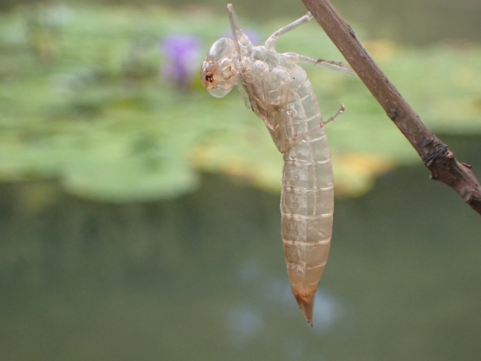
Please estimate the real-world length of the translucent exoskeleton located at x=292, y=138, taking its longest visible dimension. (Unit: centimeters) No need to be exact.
5

